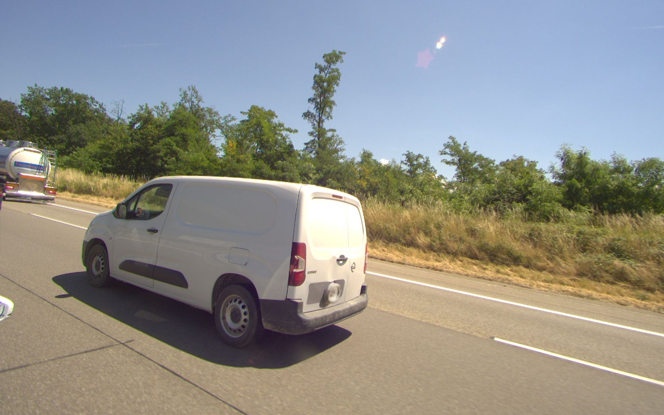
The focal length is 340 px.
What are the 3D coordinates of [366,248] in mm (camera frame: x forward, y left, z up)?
(2986, -287, -271)

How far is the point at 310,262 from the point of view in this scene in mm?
3200

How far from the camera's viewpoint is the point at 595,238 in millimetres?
13452

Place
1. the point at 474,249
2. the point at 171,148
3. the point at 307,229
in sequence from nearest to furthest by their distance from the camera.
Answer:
1. the point at 307,229
2. the point at 474,249
3. the point at 171,148

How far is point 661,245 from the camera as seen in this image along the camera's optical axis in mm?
12526

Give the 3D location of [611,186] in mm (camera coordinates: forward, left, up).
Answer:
(20387, -16632, 1714)

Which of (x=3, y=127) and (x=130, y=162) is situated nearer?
(x=130, y=162)

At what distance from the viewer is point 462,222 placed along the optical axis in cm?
1568

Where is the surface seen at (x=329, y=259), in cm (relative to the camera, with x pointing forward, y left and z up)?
(312, 3, -38)

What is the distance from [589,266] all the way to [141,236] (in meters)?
14.3

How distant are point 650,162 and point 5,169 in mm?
37907

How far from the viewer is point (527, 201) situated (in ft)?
80.1

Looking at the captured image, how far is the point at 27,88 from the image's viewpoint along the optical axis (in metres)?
68.3

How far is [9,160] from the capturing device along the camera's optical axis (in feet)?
65.1

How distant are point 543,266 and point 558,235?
183cm

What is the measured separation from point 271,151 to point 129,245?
27.5m

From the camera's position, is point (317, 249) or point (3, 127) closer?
point (317, 249)

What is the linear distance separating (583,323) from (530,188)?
52.0 feet

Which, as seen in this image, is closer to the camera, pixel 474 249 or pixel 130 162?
pixel 474 249

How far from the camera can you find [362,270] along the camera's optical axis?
2945mm

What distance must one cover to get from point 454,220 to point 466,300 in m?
8.84

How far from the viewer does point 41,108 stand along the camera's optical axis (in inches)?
2816

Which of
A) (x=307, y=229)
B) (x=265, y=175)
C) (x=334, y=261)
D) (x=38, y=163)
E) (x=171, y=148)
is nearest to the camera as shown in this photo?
(x=334, y=261)
